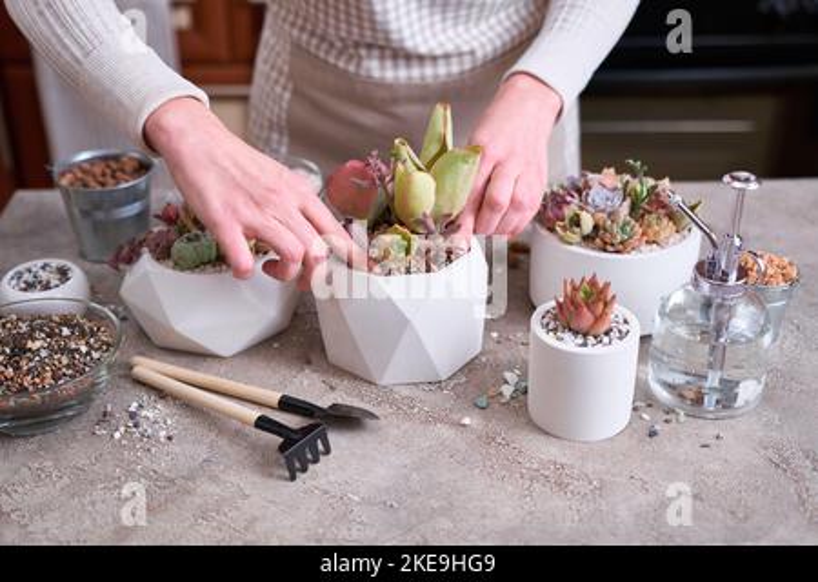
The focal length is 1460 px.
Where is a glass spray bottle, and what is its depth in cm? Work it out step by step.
Pixel: (713, 328)
Endpoints: (702, 415), (731, 173)
Size in pixels = sqrt((731 - 702)**2 + (415 - 173)**2) = 244 px
Actual size ~ 17.7 cm
Depth = focal length * actual size / size in pixels = 1460 * 17.7 / 244 = 105.9 cm
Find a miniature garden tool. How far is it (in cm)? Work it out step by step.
Pixel: (255, 393)
Endpoints: (131, 362), (377, 419)
Size in pixels = sqrt((377 - 131)**2 + (419 - 362)**2) = 253 px
Actual size ~ 18.4 cm
Depth = focal length * actual size / size in pixels = 1460 * 18.4 / 253 = 106.2 cm
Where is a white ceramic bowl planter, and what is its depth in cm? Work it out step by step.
Pixel: (206, 308)
Endpoints: (122, 299), (291, 315)
Size in pixels = sqrt((291 - 122)**2 + (315 - 299)**2) = 170 px
Actual size ~ 13.0 cm
Depth = focal length * actual size / size in pixels = 1460 * 13.0 / 170 = 111.6 cm
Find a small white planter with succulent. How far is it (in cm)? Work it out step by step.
Pixel: (408, 264)
Endpoints: (393, 381), (440, 104)
Size in pixels = sqrt((440 - 393)**2 + (381 - 104)**2) = 281 px
Actual size ~ 20.7 cm
Depth = focal length * actual size / size in pixels = 1460 * 20.7 / 281 = 107.6 cm
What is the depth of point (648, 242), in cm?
112.6
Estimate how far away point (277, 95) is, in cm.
144.6
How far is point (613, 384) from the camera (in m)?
1.02
